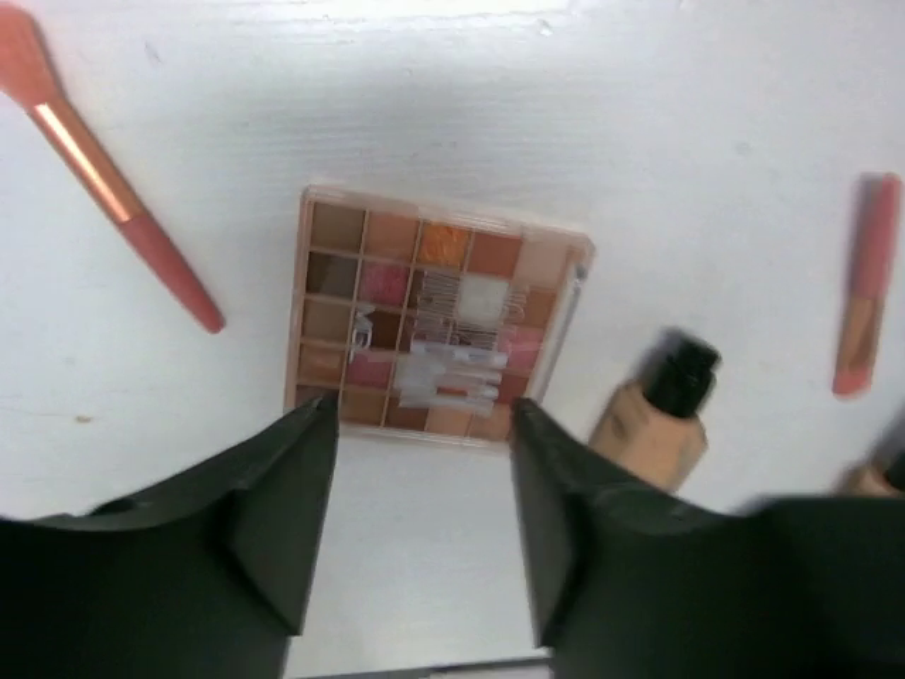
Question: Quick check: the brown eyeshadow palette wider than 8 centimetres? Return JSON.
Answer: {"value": true}

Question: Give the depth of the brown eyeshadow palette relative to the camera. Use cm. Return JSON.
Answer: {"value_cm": 21.4}

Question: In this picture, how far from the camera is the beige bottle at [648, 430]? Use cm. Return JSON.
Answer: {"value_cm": 22.1}

